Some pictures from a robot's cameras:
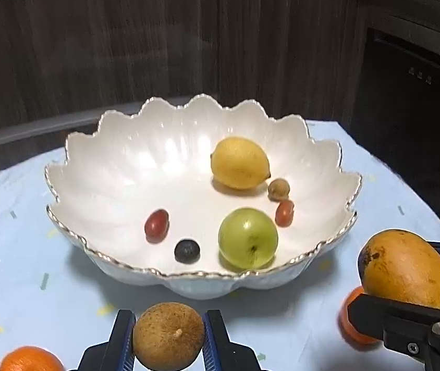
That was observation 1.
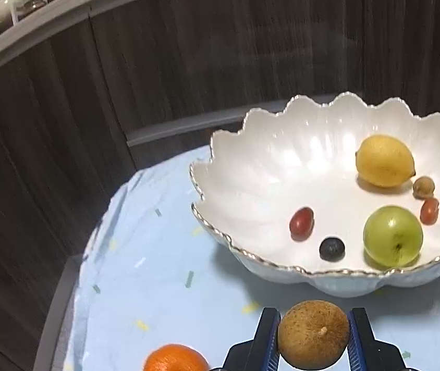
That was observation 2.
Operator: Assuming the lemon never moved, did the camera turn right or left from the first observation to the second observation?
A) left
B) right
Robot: A) left
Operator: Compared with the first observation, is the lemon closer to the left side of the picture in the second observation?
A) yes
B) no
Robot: B) no
